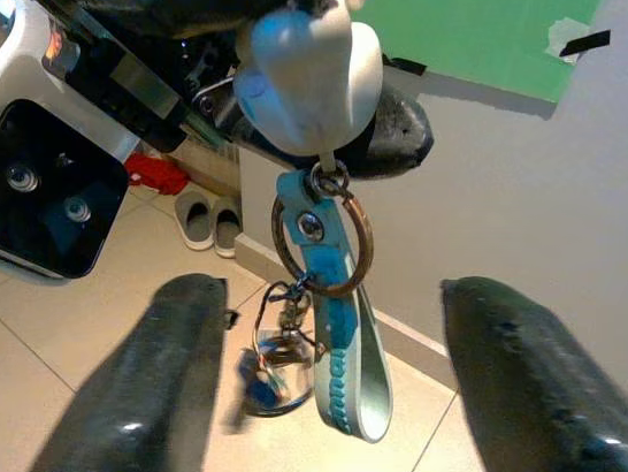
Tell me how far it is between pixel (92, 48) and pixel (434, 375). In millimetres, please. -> Approximately 971 millimetres.
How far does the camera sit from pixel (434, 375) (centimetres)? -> Looks like 97.5 centimetres.
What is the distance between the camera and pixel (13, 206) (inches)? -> Roughly 5.1 inches from the viewpoint.
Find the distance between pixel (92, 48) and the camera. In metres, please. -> I'd estimate 0.120 metres.
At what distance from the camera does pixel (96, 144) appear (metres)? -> Looks like 0.150 metres.
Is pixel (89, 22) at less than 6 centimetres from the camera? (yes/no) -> No.
